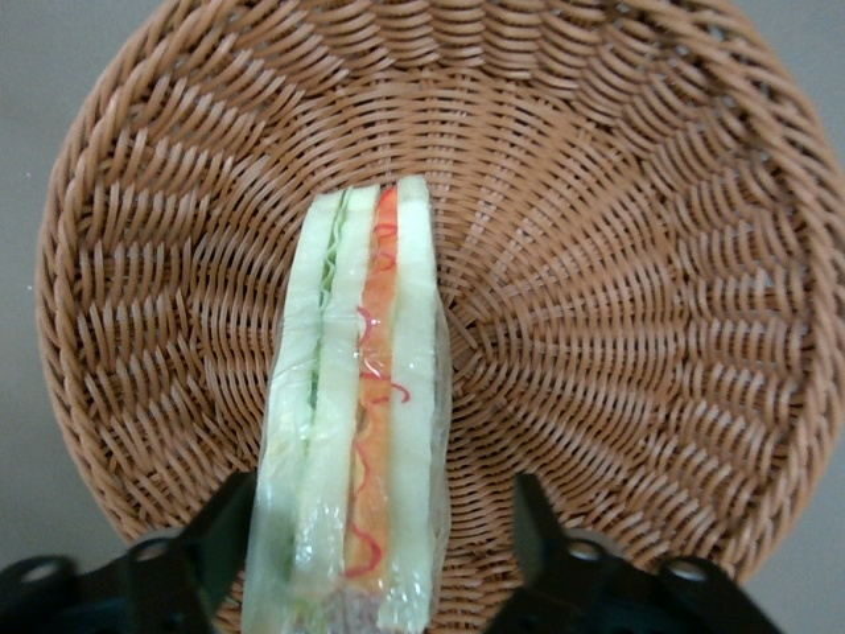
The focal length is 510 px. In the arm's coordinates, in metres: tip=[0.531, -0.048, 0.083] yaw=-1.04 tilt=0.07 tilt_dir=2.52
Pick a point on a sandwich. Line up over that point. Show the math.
Sandwich: at (354, 424)
Where the gripper would land: (388, 487)
Error right in the image ≈ -0.006 m
Error up in the image ≈ 0.027 m
Image right, in the arm's axes = (cos(yaw), sin(yaw)) = (cos(-1.04), sin(-1.04)) = (0.506, -0.862)
Image up, in the arm's axes = (-sin(yaw), cos(yaw)) = (0.862, 0.506)
Move = error right × image right + error up × image up = -0.006 × (0.506, -0.862) + 0.027 × (0.862, 0.506) = (0.020, 0.019) m
New position = tip + move = (0.531, -0.048) + (0.020, 0.019) = (0.551, -0.029) m
Length of the move = √(0.020² + 0.019²) = 0.028 m
Lined up before the move (within 0.02 m)? 0.028 ≥ 0.02, so no
